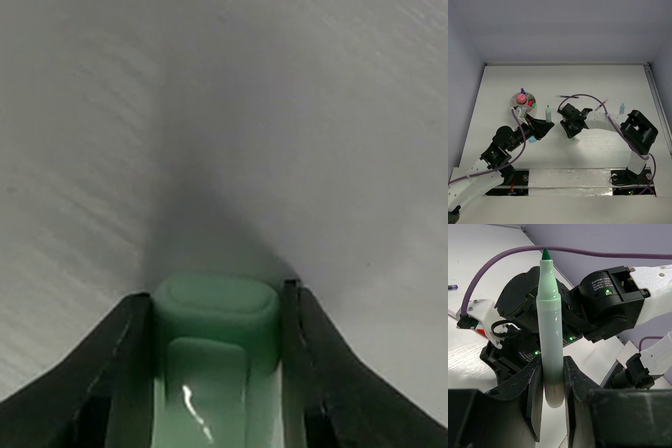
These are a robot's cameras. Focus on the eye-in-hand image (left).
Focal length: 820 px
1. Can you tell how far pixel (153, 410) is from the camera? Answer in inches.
6.0 inches
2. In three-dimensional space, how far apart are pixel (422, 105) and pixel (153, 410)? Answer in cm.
7.4 centimeters
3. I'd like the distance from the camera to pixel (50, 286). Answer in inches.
5.9 inches
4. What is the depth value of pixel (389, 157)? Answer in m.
0.129 meters
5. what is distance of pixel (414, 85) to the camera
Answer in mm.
122 millimeters
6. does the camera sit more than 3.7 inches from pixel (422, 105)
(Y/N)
Y
